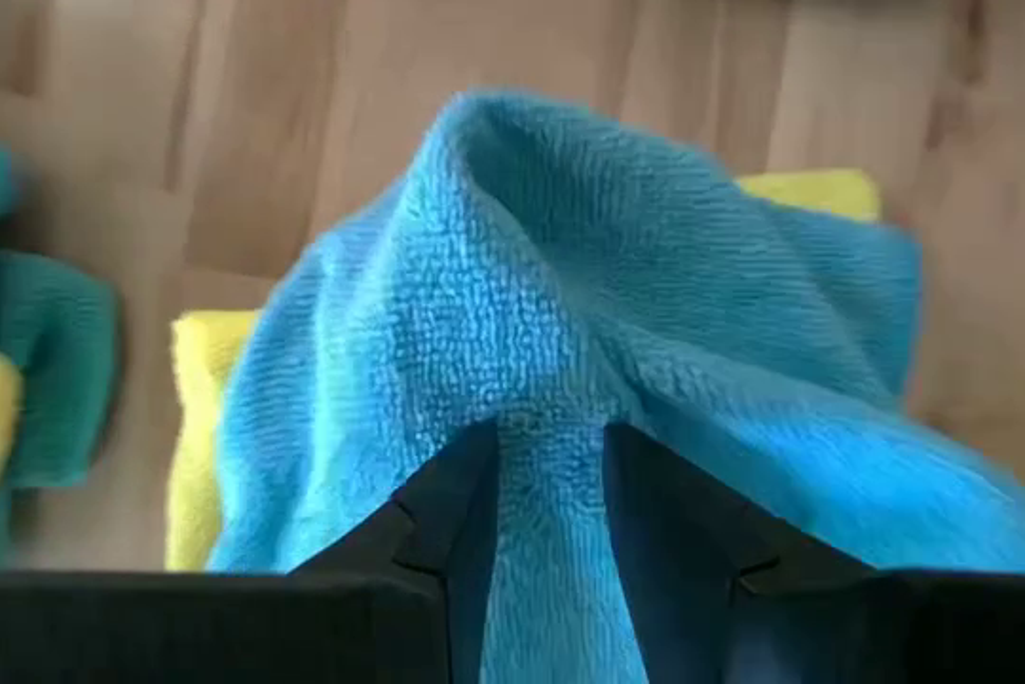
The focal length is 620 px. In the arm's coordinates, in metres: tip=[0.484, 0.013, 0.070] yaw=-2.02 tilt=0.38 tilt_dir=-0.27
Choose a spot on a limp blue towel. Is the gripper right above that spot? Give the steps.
Limp blue towel: pixel (562, 291)
Going straight down, the gripper lands at: (558, 454)
Gap right in the picture ~ 0.001 m
Gap up in the picture ~ 0.028 m
Picture right, in the arm's axes = (cos(yaw), sin(yaw)) = (cos(-2.02), sin(-2.02)) = (-0.434, -0.901)
Picture up, in the arm's axes = (-sin(yaw), cos(yaw)) = (0.901, -0.434)
Move = gap right * picture right + gap up * picture up = 0.001 * (-0.434, -0.901) + 0.028 * (0.901, -0.434) = (0.025, -0.013) m
Goal = tip + move = (0.484, 0.013) + (0.025, -0.013) = (0.509, 0.000) m
Distance to move = sqrt(0.025**2 + (-0.013)**2) = 0.028 m
Lined up (within 0.02 m)? 0.028 >= 0.02, so no
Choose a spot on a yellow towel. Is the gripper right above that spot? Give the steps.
Yellow towel: pixel (836, 190)
Going straight down, the gripper lands at: (558, 454)
Gap right in the picture ~ 0.074 m
Gap up in the picture ~ 0.061 m
Picture right, in the arm's axes = (cos(yaw), sin(yaw)) = (cos(-2.02), sin(-2.02)) = (-0.434, -0.901)
Picture up, in the arm's axes = (-sin(yaw), cos(yaw)) = (0.901, -0.434)
Move = gap right * picture right + gap up * picture up = 0.074 * (-0.434, -0.901) + 0.061 * (0.901, -0.434) = (0.023, -0.093) m
Goal = tip + move = (0.484, 0.013) + (0.023, -0.093) = (0.507, -0.080) m
Distance to move = sqrt(0.023**2 + (-0.093)**2) = 0.096 m
Lined up (within 0.02 m)? 0.096 >= 0.02, so no
